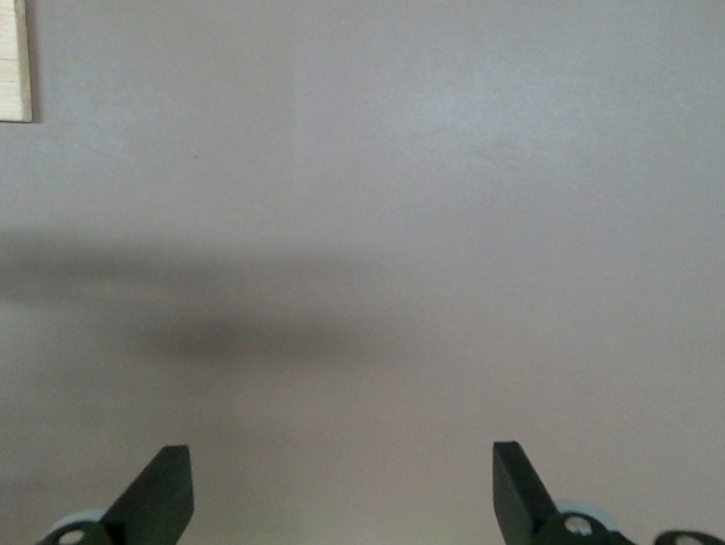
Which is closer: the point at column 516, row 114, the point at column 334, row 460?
point at column 516, row 114

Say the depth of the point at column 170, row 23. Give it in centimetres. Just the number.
55.8

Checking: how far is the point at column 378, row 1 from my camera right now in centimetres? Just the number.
54.3

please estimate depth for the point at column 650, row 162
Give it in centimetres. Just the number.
56.0

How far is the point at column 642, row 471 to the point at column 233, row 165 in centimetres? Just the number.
61.9

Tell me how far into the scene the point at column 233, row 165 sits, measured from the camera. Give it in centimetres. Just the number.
58.4

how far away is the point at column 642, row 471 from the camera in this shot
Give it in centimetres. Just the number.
62.9

